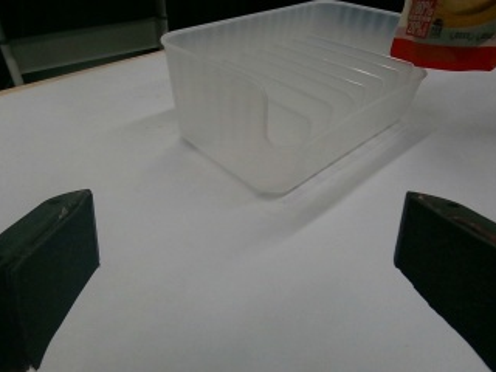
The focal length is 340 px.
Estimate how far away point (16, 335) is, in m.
0.063
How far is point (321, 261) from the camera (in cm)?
21.7
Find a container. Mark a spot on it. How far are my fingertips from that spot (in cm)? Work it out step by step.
Where the fingertips would meet: at (242, 208), depth ~ 11.4 cm
Container: at (310, 101), depth ~ 27.6 cm
Forward = object depth - fingertip depth = 27.6 - 11.4 = 16.2 cm
Right of the fingertips ~ 7.0 cm
Down from the fingertips ~ -7.7 cm
Straight-line distance = sqrt(forward**2 + right**2 + down**2) = sqrt(16.2**2 + 7.0**2 + (-7.7)**2) = 19.3 cm
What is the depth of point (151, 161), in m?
0.298
